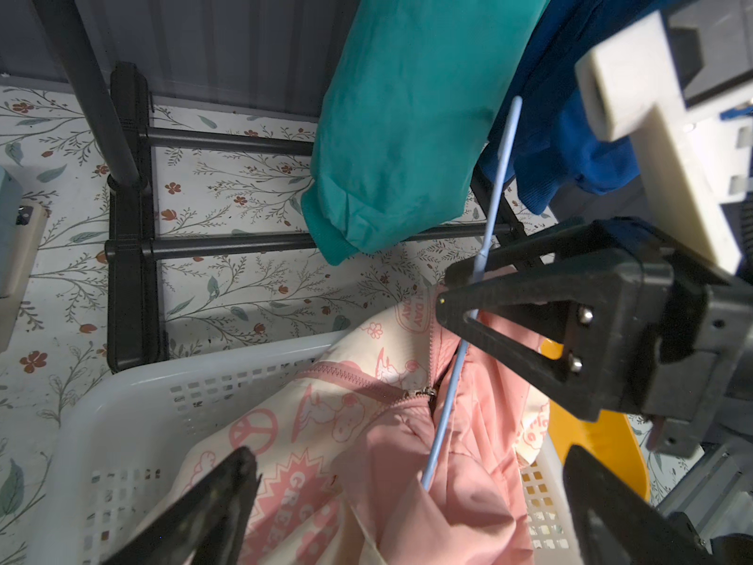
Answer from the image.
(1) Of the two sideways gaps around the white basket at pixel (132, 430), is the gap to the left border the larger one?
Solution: no
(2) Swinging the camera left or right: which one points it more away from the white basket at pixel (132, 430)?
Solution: right
